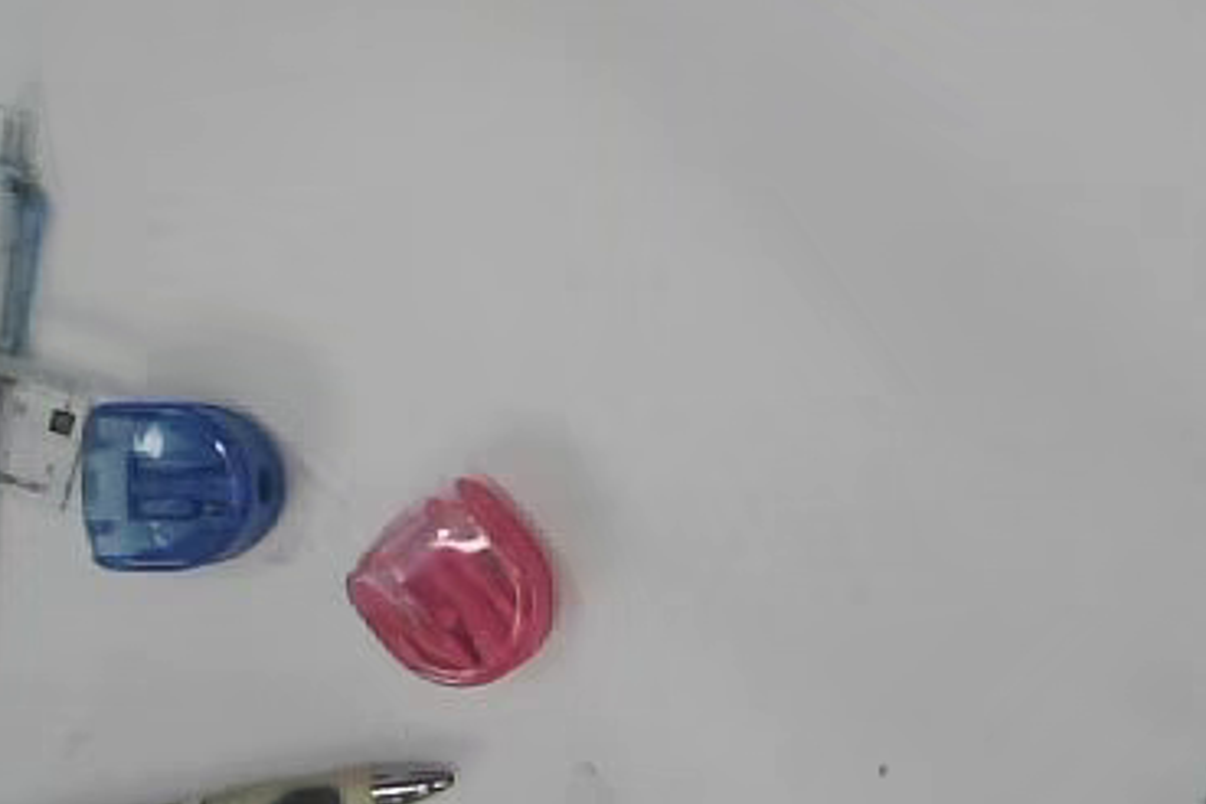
Operator: Grasp planning: width of the blue pencil sharpener at (181, 472)? Use m.
Robot: ~0.041 metres
Operator: How far is the blue pencil sharpener at (181, 472) from me, looking through this camera? Use m.
Robot: ~0.342 metres
